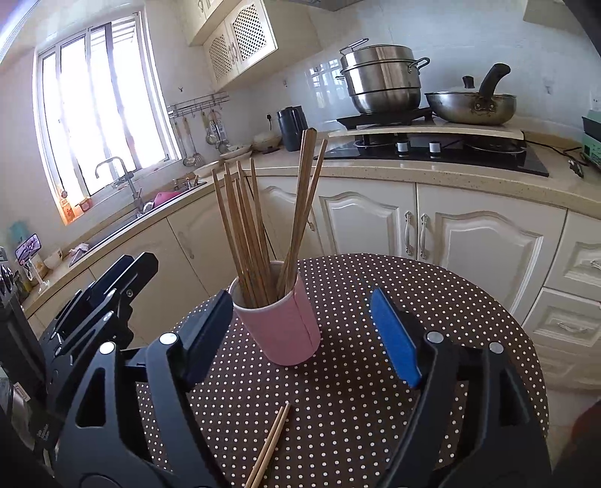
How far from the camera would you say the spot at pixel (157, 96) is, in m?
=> ~1.15 m
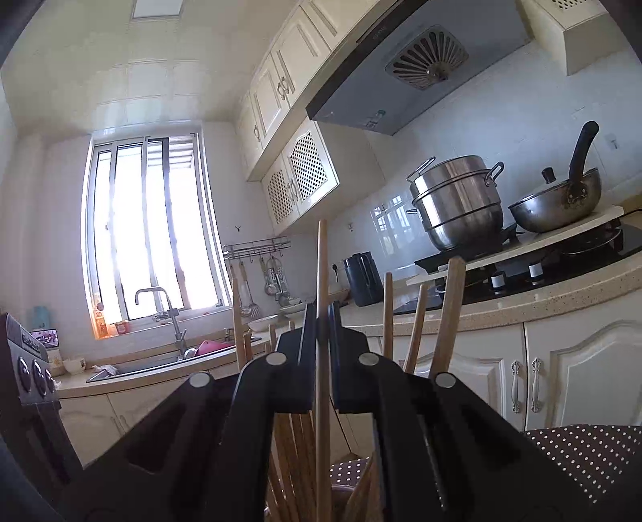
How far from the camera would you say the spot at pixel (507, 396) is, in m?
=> ~0.35 m
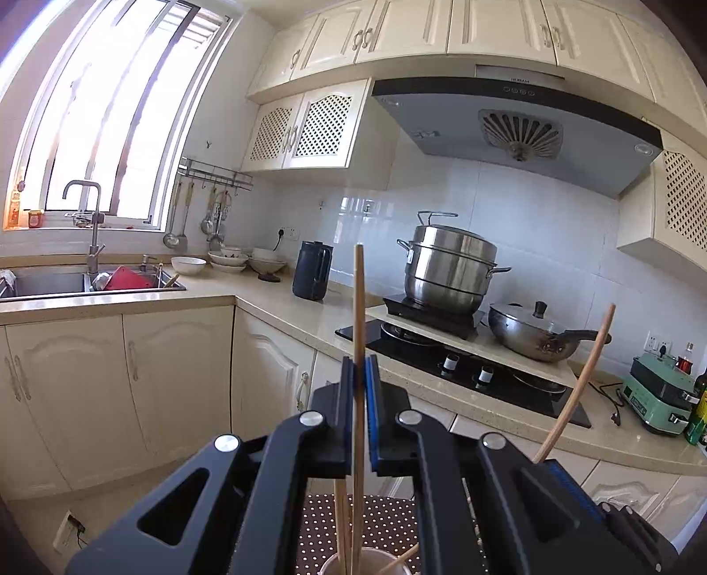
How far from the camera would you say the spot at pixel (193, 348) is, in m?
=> ~0.82 m
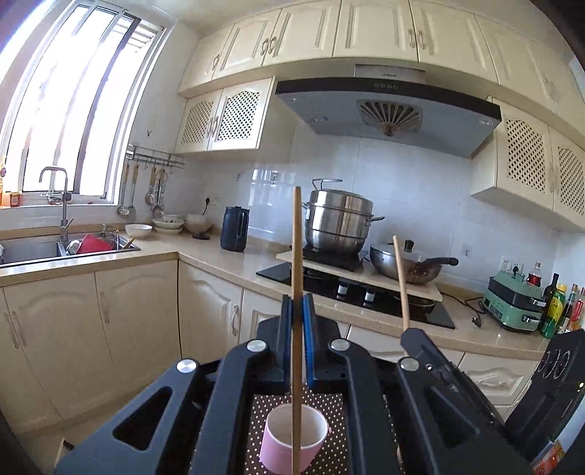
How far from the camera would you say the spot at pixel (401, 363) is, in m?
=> ~0.07 m
